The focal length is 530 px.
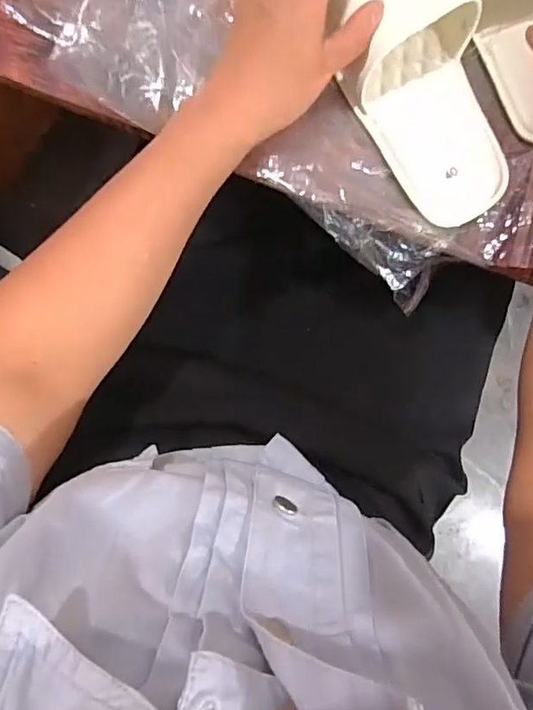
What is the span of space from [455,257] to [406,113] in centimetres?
11.3

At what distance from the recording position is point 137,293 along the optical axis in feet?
1.170

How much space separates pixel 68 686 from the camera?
6.20 inches

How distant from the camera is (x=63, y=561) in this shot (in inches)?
8.31

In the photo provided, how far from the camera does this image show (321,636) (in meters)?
0.226

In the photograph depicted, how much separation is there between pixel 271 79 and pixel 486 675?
1.148ft

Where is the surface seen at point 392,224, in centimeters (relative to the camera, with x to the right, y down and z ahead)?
(9.5, -9.7, 40.6)

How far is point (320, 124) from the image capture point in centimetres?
40.6

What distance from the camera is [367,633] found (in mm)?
229

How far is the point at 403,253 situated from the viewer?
41.3 cm

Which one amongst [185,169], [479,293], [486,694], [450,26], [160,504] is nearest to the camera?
[486,694]

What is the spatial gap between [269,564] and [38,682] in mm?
122

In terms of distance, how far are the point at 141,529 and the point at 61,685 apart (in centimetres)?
9.4

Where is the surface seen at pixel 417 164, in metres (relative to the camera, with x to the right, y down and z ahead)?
(0.113, -0.142, 0.408)

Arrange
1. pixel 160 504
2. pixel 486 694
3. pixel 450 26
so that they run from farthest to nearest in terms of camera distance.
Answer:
pixel 450 26 → pixel 160 504 → pixel 486 694

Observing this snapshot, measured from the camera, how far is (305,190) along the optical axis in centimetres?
40.0

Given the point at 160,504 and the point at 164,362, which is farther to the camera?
the point at 164,362

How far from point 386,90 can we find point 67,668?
41.3 centimetres

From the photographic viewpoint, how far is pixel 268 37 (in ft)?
1.116

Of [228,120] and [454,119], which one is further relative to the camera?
[454,119]

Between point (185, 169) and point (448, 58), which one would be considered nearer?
point (185, 169)

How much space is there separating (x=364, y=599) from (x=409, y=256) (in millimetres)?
261

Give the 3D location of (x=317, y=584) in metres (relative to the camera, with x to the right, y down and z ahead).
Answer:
(0.025, 0.112, 0.252)
